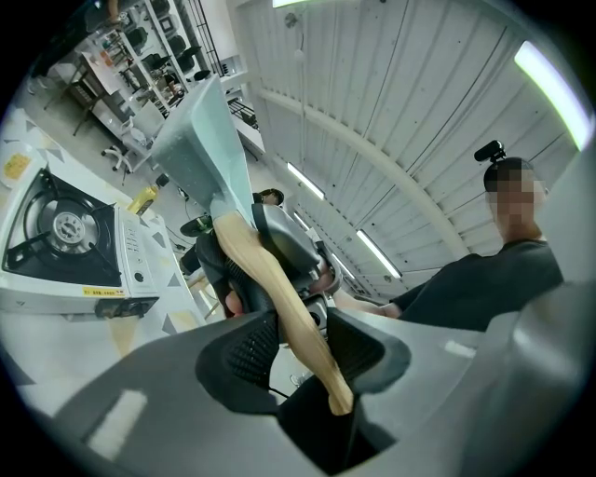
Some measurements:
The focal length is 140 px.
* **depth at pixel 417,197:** 138 cm
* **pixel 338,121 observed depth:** 165 cm
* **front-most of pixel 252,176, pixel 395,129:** pixel 395,129
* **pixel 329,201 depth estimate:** 358 cm
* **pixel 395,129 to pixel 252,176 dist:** 445 cm
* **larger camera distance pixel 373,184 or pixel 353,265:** pixel 353,265
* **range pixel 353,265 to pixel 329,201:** 267 cm
